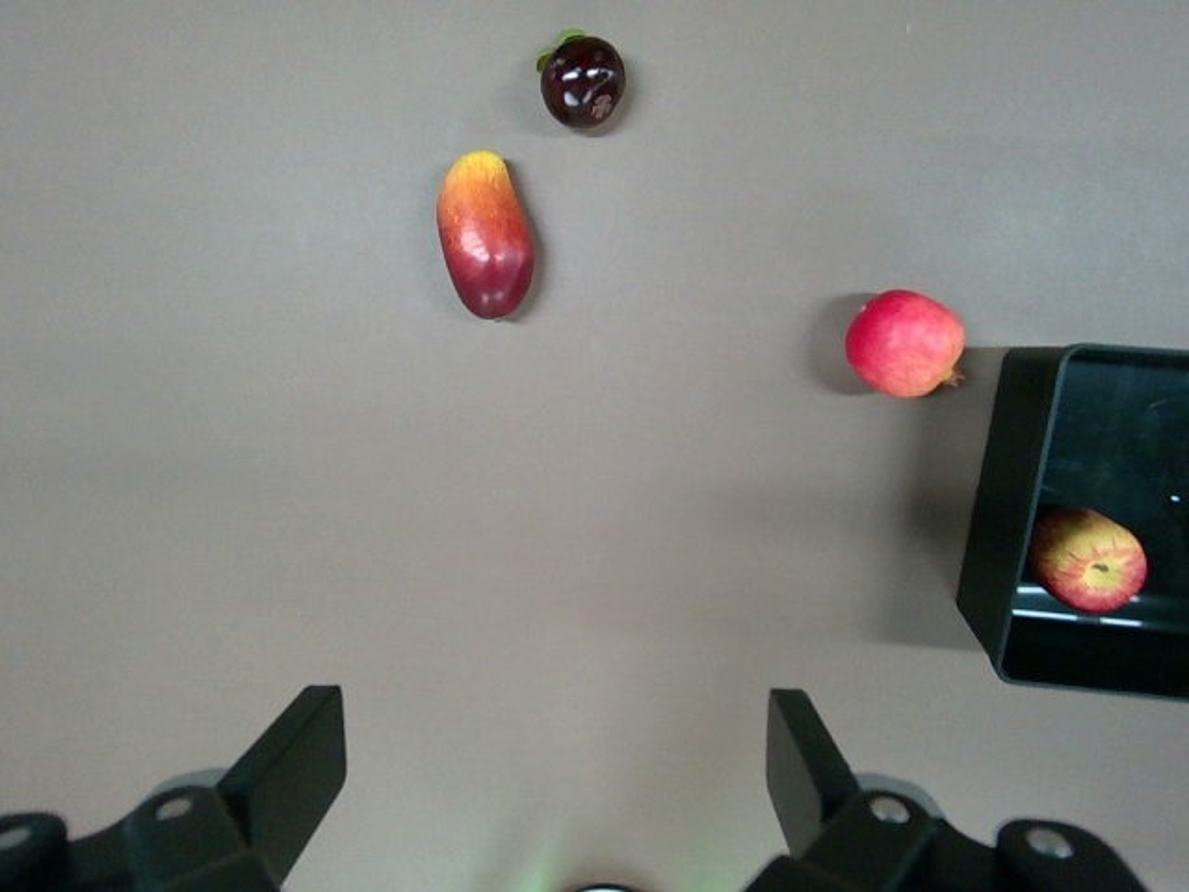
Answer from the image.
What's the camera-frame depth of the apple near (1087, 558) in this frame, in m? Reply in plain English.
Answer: The apple near (1087, 558) lies at roughly 0.513 m from the camera.
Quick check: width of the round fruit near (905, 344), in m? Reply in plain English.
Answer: From the image, the width of the round fruit near (905, 344) is estimated at 0.079 m.
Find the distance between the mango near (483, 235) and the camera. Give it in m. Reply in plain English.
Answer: The mango near (483, 235) lies at roughly 0.521 m from the camera.
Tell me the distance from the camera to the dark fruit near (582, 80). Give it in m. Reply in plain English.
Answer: Measured from the camera, the dark fruit near (582, 80) is 0.494 m away.
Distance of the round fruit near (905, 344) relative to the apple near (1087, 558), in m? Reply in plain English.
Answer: The straight-line distance between the apple near (1087, 558) and the round fruit near (905, 344) is 0.207 m.
